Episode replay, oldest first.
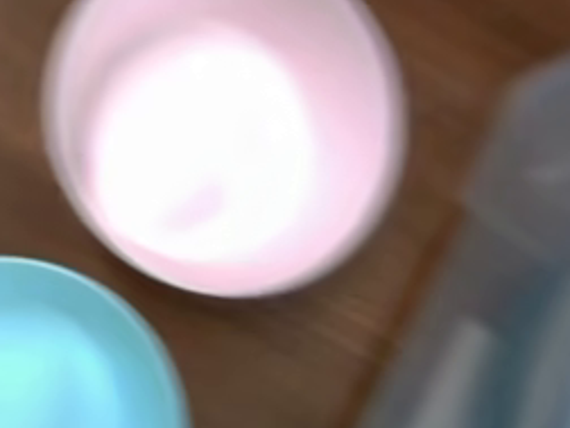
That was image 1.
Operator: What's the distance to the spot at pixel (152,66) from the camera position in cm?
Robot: 27.6cm
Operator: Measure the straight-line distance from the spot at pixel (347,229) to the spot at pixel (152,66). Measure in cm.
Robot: 9.4cm
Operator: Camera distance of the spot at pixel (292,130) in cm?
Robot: 29.5cm
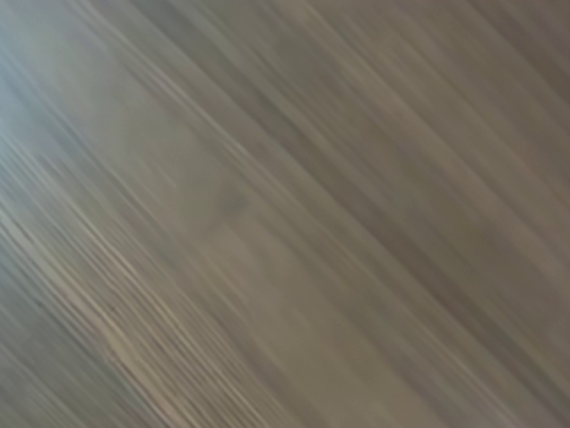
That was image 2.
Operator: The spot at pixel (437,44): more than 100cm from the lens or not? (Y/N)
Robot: N
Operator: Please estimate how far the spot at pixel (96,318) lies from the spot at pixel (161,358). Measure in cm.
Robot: 3.4cm
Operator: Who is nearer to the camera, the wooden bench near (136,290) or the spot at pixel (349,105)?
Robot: the wooden bench near (136,290)
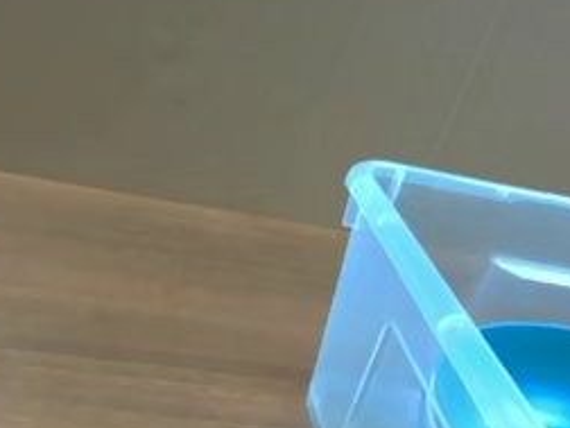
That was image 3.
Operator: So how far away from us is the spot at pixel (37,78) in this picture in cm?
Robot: 56.0cm
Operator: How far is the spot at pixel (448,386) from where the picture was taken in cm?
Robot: 25.6cm
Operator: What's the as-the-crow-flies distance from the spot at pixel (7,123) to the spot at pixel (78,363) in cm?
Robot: 26.4cm
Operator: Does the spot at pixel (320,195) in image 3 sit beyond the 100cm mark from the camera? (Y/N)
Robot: N
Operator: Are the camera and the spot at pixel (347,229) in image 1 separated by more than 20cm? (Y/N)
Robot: Y
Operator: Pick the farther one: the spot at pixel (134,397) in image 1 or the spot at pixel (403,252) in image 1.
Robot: the spot at pixel (403,252) in image 1
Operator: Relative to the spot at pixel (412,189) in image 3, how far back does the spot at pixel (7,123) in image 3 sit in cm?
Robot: 16.9cm
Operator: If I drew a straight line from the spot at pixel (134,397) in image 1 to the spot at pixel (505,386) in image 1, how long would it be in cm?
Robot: 15.9cm
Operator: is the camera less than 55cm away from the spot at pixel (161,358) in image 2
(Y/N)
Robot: Y
